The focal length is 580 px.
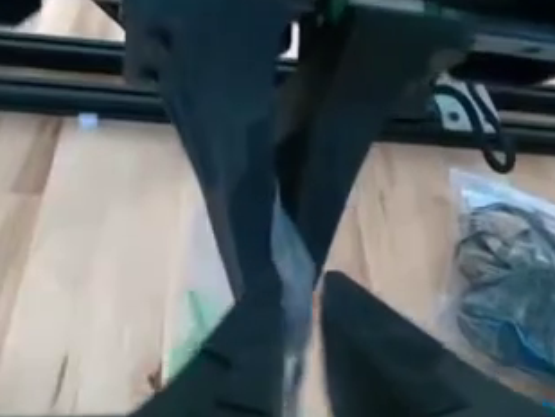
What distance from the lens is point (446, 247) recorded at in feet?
1.37

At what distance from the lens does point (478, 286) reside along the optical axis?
35.2cm

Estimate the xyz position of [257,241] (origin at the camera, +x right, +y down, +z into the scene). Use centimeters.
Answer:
(-0.4, 0.7, 12.5)

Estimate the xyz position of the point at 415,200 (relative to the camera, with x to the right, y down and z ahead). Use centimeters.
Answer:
(10.4, -0.6, 44.3)

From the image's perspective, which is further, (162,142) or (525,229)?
(162,142)

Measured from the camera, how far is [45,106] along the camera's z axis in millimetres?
435

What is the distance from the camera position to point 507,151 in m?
0.48

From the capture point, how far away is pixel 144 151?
1.413ft

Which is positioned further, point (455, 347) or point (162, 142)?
point (162, 142)

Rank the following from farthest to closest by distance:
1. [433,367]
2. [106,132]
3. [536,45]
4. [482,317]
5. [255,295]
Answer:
[106,132] > [482,317] > [536,45] > [255,295] > [433,367]

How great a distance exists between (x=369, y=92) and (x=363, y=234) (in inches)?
11.54

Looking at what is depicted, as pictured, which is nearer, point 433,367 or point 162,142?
point 433,367

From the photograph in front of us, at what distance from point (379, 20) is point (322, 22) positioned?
0.062 ft

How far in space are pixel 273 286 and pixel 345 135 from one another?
1.77 inches

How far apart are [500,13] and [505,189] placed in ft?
1.11

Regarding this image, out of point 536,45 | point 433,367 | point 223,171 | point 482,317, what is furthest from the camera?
point 482,317

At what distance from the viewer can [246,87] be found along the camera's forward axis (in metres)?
0.12

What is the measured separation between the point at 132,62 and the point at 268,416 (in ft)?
0.33

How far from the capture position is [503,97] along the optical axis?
52.6 cm

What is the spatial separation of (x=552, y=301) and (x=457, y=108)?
198 millimetres

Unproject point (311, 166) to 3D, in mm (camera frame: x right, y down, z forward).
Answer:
(7, -9, 127)

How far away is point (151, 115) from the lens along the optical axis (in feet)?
1.47

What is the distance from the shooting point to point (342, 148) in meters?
0.13
